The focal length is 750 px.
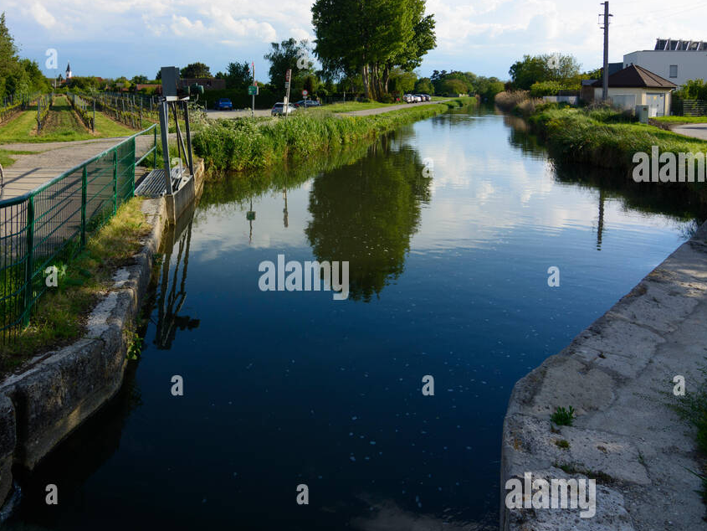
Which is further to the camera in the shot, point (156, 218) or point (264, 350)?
point (156, 218)

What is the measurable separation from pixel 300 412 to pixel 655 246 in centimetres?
999

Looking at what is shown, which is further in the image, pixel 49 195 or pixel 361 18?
pixel 361 18

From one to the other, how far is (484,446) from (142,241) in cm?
584

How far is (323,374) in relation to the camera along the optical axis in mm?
7408

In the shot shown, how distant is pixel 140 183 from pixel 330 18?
5393 centimetres

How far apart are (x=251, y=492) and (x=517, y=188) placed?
58.5ft

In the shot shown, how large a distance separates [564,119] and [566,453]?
38.4 metres

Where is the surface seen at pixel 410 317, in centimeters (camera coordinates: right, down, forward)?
(70, 64, 931)

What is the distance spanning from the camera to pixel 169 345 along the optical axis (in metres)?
8.32

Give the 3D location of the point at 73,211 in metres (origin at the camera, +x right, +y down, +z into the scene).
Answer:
(-3.19, -0.62, 8.41)

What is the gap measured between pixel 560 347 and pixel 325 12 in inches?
2437

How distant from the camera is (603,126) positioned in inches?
1219

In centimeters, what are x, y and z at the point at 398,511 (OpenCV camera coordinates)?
(31, 169, 510)

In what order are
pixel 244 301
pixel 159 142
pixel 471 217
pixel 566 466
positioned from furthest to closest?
pixel 159 142 > pixel 471 217 > pixel 244 301 > pixel 566 466

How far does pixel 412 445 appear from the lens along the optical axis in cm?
602

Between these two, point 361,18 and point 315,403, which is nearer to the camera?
point 315,403

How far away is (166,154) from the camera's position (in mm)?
12482

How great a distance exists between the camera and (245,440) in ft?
19.8

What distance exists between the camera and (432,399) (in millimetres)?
6905

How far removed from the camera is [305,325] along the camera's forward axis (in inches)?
352

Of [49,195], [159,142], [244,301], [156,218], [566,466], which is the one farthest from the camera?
[159,142]

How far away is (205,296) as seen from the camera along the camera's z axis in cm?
1016
